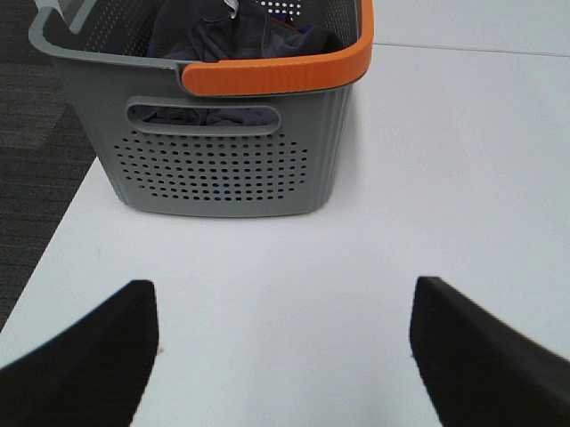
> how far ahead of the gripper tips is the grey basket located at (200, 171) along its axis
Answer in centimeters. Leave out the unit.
27.8
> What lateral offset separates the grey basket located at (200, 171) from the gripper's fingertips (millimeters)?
70 to the left
